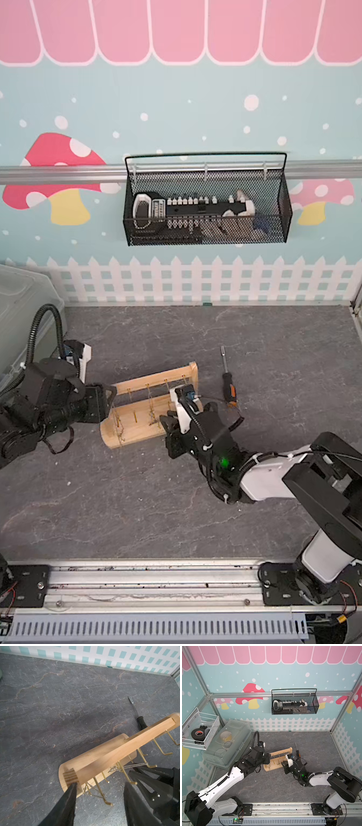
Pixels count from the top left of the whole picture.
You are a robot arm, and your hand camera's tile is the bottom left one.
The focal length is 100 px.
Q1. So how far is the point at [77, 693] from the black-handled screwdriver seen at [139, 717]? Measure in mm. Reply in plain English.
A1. The distance separating the point at [77, 693] and the black-handled screwdriver seen at [139, 717] is roughly 258 millimetres.

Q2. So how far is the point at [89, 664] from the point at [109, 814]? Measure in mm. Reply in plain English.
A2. The distance separating the point at [89, 664] and the point at [109, 814] is roughly 528 millimetres.

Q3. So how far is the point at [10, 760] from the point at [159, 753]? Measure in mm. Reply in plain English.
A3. The distance separating the point at [10, 760] and the point at [159, 753] is roughly 470 millimetres.

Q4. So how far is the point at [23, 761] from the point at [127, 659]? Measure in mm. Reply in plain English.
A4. The distance separating the point at [23, 761] and the point at [127, 659] is roughly 606 millimetres.

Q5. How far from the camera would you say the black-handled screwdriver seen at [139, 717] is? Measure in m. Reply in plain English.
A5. The black-handled screwdriver seen at [139, 717] sits 0.383 metres from the camera.

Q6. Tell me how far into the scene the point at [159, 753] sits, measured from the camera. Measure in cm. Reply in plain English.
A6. Looking through the camera, the point at [159, 753] is about 36.5 centimetres away.

